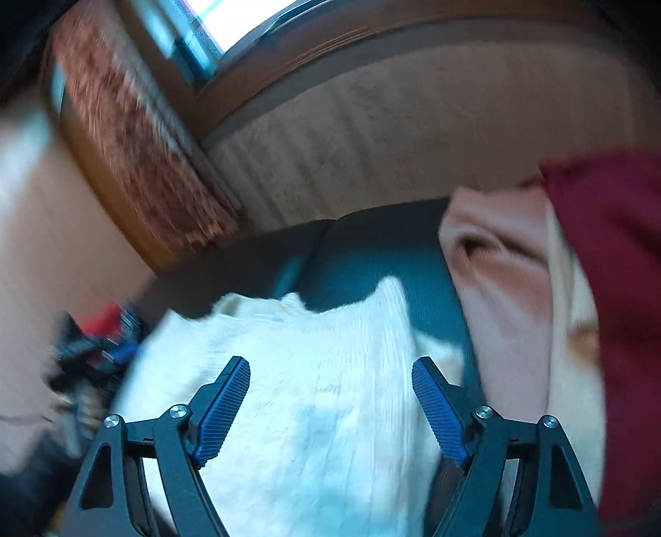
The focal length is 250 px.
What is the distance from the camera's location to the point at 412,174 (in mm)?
511

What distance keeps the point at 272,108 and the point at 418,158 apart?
0.379 metres

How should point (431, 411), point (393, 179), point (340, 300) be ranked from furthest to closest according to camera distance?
point (393, 179) → point (340, 300) → point (431, 411)

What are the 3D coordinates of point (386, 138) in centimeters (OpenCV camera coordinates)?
(12.0, -31.8, 47.6)

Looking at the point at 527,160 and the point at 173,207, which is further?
the point at 173,207

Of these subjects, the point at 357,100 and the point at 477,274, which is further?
the point at 357,100

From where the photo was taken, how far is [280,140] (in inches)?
22.83

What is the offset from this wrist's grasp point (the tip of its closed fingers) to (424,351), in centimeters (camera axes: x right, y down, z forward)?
(6.9, 1.2, 4.8)

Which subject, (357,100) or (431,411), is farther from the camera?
(357,100)

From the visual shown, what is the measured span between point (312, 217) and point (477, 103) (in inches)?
21.37

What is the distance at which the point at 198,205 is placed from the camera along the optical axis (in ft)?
2.147

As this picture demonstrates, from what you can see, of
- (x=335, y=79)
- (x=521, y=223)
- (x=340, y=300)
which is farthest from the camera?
(x=335, y=79)

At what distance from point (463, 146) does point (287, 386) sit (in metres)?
0.510

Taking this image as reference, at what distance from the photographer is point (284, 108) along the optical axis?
50.8 cm

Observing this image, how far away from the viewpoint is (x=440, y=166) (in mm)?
462

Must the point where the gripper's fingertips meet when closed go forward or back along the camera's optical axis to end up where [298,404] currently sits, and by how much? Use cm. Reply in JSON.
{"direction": "forward", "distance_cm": 5.8}

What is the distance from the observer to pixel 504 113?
30.0cm

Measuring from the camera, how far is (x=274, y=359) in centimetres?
23.4

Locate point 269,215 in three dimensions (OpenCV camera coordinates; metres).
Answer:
(-0.198, -0.229, 0.786)

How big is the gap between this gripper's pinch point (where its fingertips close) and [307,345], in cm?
10.3

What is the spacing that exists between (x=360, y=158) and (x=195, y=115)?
0.512 metres

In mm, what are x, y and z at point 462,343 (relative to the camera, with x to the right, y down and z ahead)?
(98, 42, 168)

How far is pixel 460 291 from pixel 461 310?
17 millimetres

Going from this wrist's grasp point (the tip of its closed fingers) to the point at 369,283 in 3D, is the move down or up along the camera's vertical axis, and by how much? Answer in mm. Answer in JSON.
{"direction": "up", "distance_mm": 38}

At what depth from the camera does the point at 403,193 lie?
56.0cm

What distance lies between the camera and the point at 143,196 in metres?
0.649

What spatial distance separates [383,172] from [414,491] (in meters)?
0.586
